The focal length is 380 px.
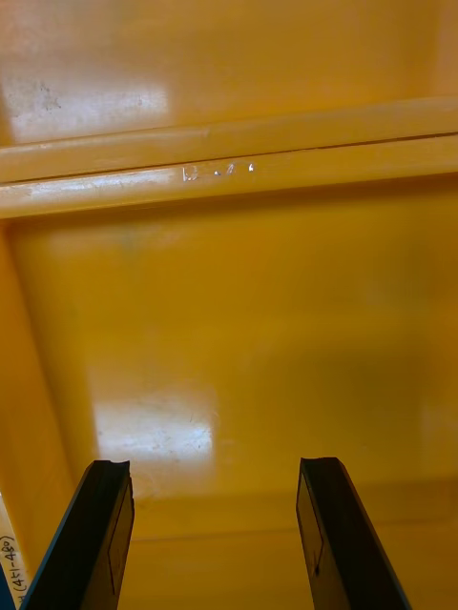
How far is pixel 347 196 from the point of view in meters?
0.23

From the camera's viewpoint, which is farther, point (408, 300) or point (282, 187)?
point (408, 300)

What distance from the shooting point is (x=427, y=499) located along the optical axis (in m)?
0.29

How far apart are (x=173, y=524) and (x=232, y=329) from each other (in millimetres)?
181

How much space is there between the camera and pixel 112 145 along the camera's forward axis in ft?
0.53

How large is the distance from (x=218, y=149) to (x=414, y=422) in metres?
0.24

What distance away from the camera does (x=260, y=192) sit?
168mm

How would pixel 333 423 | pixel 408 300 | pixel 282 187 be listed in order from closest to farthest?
pixel 282 187, pixel 408 300, pixel 333 423

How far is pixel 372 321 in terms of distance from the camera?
0.822ft

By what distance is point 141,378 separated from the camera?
0.27 m

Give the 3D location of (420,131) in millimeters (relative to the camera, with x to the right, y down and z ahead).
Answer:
(85, -70, 157)

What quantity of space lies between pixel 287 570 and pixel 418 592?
0.09 meters

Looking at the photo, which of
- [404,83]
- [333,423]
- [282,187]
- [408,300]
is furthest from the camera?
[333,423]

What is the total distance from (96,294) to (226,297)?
86mm

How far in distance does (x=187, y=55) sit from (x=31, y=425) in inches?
9.91

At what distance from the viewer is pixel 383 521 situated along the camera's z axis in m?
0.30

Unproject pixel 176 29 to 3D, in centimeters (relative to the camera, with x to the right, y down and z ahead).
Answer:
(-2.4, -14.8, 20.5)

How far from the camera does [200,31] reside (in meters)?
0.20

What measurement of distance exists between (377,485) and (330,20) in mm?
318

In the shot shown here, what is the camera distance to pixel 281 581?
0.27 m

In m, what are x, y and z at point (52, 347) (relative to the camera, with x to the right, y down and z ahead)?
(-0.118, 0.036, 0.263)

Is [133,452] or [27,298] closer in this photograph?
[27,298]

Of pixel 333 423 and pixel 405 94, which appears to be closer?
pixel 405 94
